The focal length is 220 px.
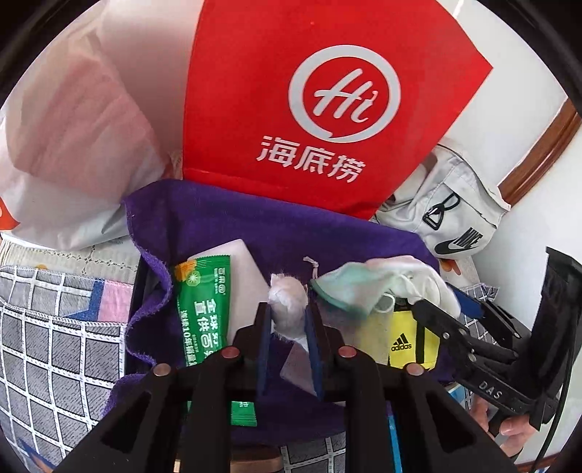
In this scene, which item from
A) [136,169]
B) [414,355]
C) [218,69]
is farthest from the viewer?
[414,355]

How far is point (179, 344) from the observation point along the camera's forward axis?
0.139m

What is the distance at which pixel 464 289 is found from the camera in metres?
0.341

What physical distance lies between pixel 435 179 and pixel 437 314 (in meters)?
0.185

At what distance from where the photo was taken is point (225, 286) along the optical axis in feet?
0.491

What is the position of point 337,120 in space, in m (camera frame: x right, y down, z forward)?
(0.038, -0.101, 0.147)

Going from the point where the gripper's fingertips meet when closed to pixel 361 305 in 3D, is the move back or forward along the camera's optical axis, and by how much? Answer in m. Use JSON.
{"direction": "forward", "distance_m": 0.053}

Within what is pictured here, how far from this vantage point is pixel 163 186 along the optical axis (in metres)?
0.170

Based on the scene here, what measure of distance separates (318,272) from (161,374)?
187 millimetres

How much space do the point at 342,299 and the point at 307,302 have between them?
78 mm

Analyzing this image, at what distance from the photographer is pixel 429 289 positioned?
0.184 m

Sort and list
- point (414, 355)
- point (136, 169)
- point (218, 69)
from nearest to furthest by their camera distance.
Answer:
point (218, 69) → point (136, 169) → point (414, 355)

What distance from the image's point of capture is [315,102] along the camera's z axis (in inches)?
5.23

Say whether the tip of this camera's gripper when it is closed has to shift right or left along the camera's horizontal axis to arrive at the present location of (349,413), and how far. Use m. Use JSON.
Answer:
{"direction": "right", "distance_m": 0.020}

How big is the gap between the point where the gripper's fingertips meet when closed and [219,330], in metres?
0.049

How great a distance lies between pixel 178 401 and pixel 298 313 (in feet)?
0.253

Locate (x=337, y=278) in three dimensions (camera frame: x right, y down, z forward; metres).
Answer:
(0.045, 0.023, 0.199)

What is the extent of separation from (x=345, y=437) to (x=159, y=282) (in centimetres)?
21.6

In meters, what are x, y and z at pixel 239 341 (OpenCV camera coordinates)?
(-0.020, 0.037, 0.088)

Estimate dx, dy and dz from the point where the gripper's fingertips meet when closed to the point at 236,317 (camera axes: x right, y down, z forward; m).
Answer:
(-0.036, 0.010, 0.020)

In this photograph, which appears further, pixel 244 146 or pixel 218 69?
pixel 244 146

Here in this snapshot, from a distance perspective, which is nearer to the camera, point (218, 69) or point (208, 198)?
point (218, 69)

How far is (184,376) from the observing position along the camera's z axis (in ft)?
0.228

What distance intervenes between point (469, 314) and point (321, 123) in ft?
0.740

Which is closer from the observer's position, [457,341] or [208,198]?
[457,341]

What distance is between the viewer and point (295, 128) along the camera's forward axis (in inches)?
6.00

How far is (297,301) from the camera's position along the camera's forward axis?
4.79 inches
